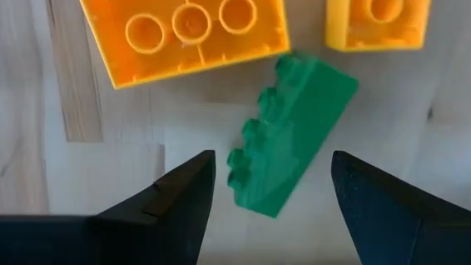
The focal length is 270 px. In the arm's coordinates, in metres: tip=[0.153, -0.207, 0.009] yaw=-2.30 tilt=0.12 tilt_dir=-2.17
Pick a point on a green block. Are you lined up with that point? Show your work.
Green block: at (290, 135)
Spot straight below the gripper: (278, 164)
Error right in the image ≈ 0.004 m
Error up in the image ≈ 0.014 m
Image right, in the arm's axes = (cos(yaw), sin(yaw)) = (cos(-2.30), sin(-2.30)) = (-0.666, -0.746)
Image up, in the arm's axes = (-sin(yaw), cos(yaw)) = (0.746, -0.666)
Move = error right * image right + error up * image up = 0.004 * (-0.666, -0.746) + 0.014 * (0.746, -0.666) = (0.008, -0.012) m
New position = tip + move = (0.153, -0.207) + (0.008, -0.012) = (0.161, -0.219) m
Distance to move = sqrt(0.008^2 + (-0.012)^2) = 0.014 m
Lined up (within 0.02 m)? 0.014 < 0.02, so yes
